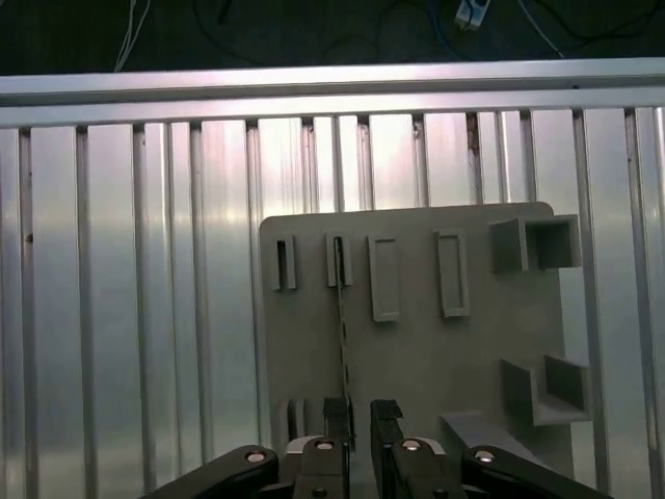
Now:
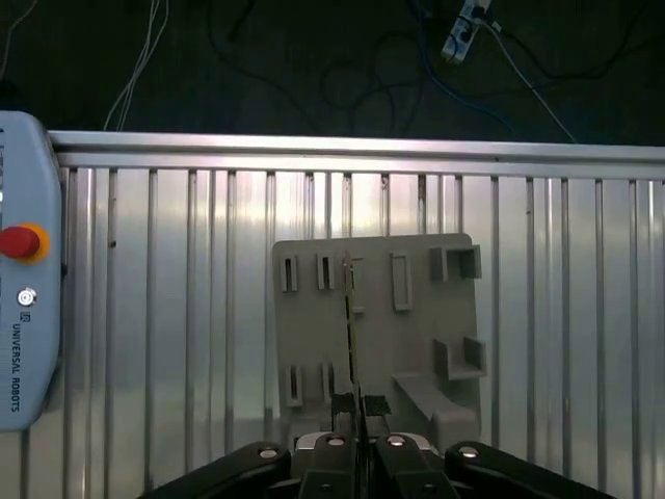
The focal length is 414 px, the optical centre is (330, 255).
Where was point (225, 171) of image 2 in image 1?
[186, 123]
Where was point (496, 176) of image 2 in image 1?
[579, 109]
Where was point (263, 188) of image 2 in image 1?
[241, 146]
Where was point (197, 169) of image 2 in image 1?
[145, 123]
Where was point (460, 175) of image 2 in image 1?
[527, 110]
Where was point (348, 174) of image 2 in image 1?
[364, 118]
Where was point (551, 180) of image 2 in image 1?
[660, 110]
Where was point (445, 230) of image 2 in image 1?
[510, 197]
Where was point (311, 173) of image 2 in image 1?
[310, 119]
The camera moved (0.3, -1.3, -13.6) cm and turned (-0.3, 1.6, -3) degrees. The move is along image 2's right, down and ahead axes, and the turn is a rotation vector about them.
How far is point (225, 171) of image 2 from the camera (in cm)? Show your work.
Same point in image 1: (186, 123)
Lens distortion: small
With the camera's turn undone = (186, 123) rotated by (0.3, -1.6, 3) degrees = (180, 112)
Parallax in y = 112 - 171 = -59 px
Pixels from centre = 112 - 255 = -143 px
Depth = (focal length * move down - pixels from centre * move ahead) / parallax = (414 * (-1.3) - (-143) * (-13.6)) / (-59) = (-538.2 - 1944.8) / (-59) = -2483 / (-59) = 42.1 cm
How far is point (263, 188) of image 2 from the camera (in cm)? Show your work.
Same point in image 1: (241, 146)
Lens distortion: small
With the camera's turn undone = (241, 146) rotated by (0.3, -1.6, 3) degrees = (235, 138)
Parallax in y = 138 - 188 = -50 px
Pixels from centre = 138 - 255 = -117 px
Depth = (focal length * move down - pixels from centre * move ahead) / parallax = (414 * (-1.3) - (-117) * (-13.6)) / (-50) = (-538.2 - 1591.2) / (-50) = -2129.4 / (-50) = 42.6 cm
